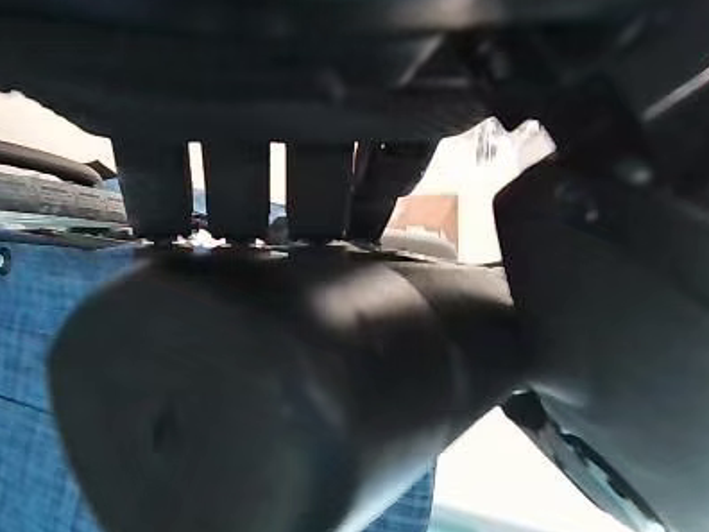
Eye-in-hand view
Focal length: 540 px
- How far from point (x=561, y=88) is point (x=686, y=398) (m)? Return JSON.
- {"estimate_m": 0.037}
- Checking: how far is point (x=561, y=88) from my camera right now (m)? Return JSON.
- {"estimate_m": 0.067}
- Depth to point (x=607, y=504), please. [m] Return JSON.
- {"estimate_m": 0.082}
- How much distance separates the camera from point (x=686, y=398) (m)? Return JSON.
- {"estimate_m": 0.064}
- What's the as-the-crow-flies distance from point (x=231, y=68) to point (x=380, y=27) (m)? Return JSON.
- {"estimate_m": 0.016}
